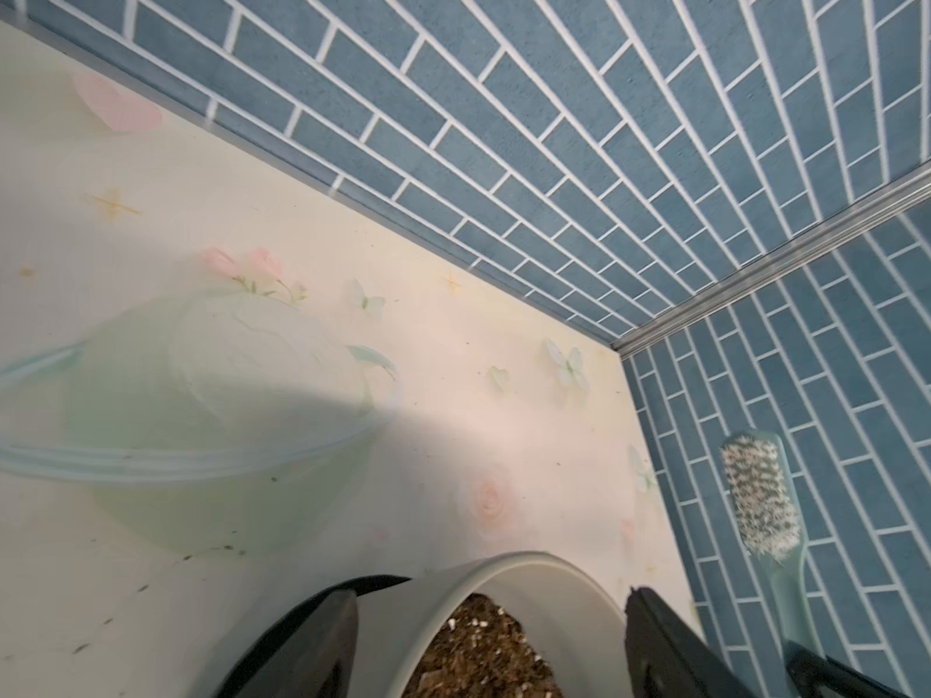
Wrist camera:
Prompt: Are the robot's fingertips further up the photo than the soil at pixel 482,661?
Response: yes

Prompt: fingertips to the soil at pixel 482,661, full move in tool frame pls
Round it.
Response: left: 0 inches, then down: 6 inches, then forward: 3 inches

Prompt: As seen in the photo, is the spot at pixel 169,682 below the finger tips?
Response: yes

